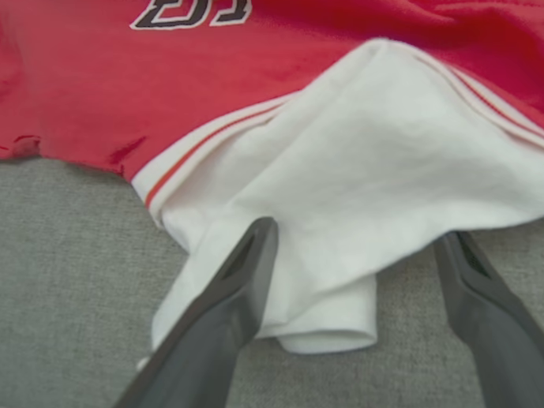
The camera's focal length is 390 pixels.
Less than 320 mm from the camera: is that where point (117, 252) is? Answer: yes
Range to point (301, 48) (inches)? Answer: 5.7
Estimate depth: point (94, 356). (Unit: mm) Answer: 138
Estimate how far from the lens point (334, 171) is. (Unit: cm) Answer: 9.4
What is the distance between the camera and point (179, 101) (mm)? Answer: 145
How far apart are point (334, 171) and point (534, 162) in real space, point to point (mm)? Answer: 47
